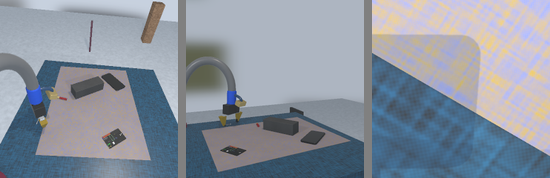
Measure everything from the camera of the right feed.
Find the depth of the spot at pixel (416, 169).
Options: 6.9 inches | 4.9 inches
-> 4.9 inches
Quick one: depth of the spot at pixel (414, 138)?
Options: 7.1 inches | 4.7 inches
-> 4.7 inches
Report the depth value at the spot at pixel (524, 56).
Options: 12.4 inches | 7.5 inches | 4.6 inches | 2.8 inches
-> 4.6 inches
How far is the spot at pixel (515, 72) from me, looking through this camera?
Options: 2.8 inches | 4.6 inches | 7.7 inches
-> 4.6 inches
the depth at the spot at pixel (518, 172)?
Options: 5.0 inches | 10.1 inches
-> 5.0 inches
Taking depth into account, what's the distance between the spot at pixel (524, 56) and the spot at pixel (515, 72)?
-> 0.2 inches
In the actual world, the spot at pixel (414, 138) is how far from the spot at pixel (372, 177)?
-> 0.6 inches
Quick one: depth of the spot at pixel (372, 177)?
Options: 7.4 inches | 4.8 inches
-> 4.8 inches
